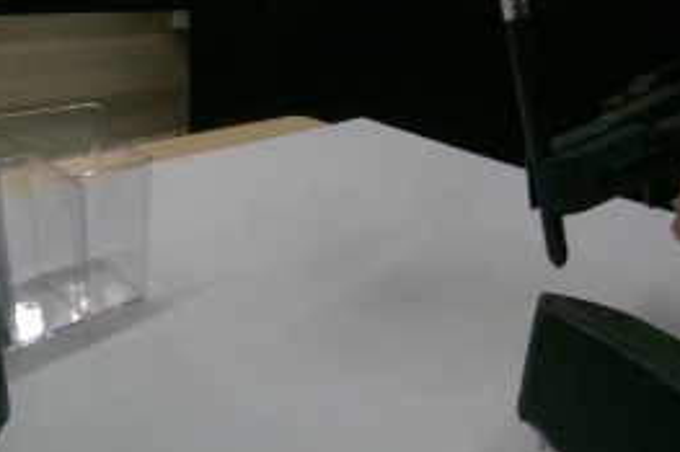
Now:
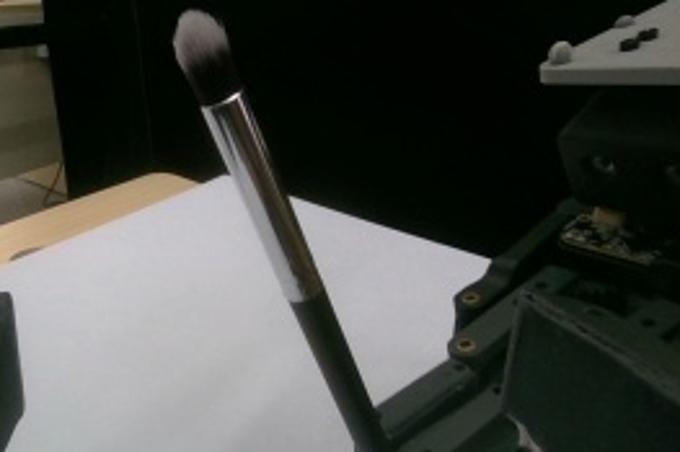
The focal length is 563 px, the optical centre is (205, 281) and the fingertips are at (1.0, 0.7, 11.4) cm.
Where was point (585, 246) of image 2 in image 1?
out of view
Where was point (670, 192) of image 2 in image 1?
out of view
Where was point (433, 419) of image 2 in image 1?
[583, 142]
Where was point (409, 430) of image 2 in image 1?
[567, 147]
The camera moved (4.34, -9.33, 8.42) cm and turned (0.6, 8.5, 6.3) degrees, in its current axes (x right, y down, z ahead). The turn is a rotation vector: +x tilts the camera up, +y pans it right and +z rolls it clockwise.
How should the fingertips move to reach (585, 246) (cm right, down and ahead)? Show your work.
Match in image 1: out of view, so can't triangulate
Depth by eye ≈ 16.6 cm
Right of the camera = (x - centre x) × depth / focal length = (585 - 205) × 16.6 / 563 = 11.2 cm
Down from the camera = (y - centre y) × depth / focal length = (246 - 281) × 16.6 / 563 = -1.0 cm
Offset = (right, down, depth) - fingertips = (11.2, -1.0, 16.6) - (1.0, 0.7, 11.4) = (10.2, -1.7, 5.2) cm
Between the fingers? no
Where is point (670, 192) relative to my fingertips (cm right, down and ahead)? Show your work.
Match in image 1: out of view, so can't triangulate
Depth by eye ≈ 14.5 cm
Right of the camera = (x - centre x) × depth / focal length = (670 - 205) × 14.5 / 563 = 12.0 cm
Down from the camera = (y - centre y) × depth / focal length = (192 - 281) × 14.5 / 563 = -2.3 cm
Offset = (right, down, depth) - fingertips = (12.0, -2.3, 14.5) - (1.0, 0.7, 11.4) = (11.0, -3.0, 3.1) cm
Between the fingers? no
